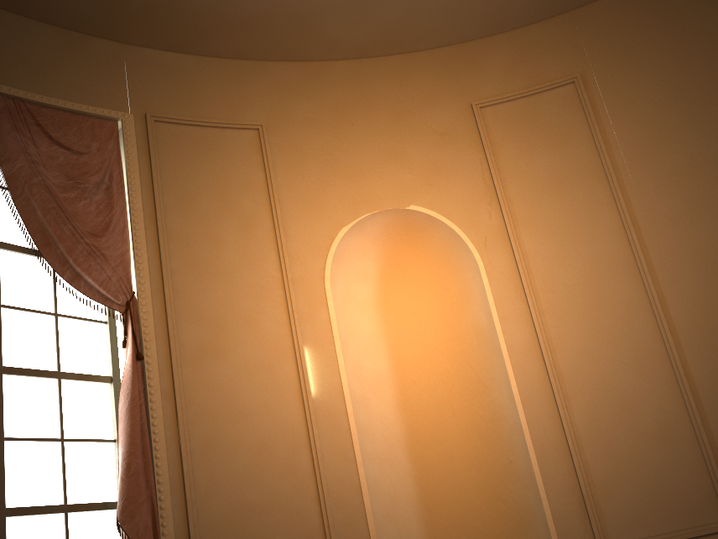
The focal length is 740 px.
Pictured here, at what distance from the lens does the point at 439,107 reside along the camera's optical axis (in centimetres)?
482

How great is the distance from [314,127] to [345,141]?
21cm

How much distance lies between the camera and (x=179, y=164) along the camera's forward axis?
4273 millimetres

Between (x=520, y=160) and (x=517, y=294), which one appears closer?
(x=517, y=294)

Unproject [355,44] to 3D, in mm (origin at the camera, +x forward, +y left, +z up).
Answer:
(4818, 21, 1436)

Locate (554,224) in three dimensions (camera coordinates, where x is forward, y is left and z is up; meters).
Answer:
(4.43, -1.17, 0.27)

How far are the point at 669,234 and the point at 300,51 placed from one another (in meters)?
2.53

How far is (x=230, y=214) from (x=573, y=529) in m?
2.53

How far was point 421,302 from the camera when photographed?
15.6 feet

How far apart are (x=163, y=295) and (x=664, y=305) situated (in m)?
2.73

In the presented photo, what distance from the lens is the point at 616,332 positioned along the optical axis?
4128 millimetres

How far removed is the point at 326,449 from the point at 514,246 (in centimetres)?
162

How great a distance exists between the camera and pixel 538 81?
4.78 metres

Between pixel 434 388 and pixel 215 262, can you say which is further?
pixel 434 388

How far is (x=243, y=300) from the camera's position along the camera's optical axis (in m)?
4.06

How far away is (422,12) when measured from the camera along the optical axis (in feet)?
15.3

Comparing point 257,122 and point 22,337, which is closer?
point 22,337

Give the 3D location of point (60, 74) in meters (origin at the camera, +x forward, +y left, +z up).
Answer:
(4.13, 1.60, 1.05)

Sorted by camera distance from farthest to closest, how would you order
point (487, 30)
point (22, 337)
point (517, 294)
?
point (487, 30) > point (517, 294) > point (22, 337)

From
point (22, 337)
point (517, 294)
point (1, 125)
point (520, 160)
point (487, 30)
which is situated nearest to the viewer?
point (22, 337)

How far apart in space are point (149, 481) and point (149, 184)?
1.61m

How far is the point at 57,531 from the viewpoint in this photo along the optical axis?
3290 mm

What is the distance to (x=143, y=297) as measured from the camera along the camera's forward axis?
150 inches
